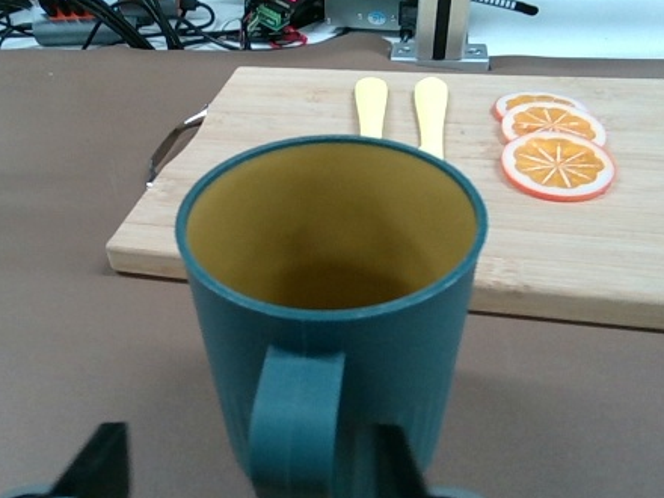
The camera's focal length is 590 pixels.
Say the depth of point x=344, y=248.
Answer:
Approx. 208 millimetres.
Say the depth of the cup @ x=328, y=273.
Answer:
Approx. 214 millimetres.
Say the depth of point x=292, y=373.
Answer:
Approx. 127 millimetres.
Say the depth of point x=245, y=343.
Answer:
Approx. 138 millimetres.
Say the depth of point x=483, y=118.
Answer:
Approx. 378 millimetres.
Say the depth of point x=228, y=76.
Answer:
Approx. 487 millimetres.
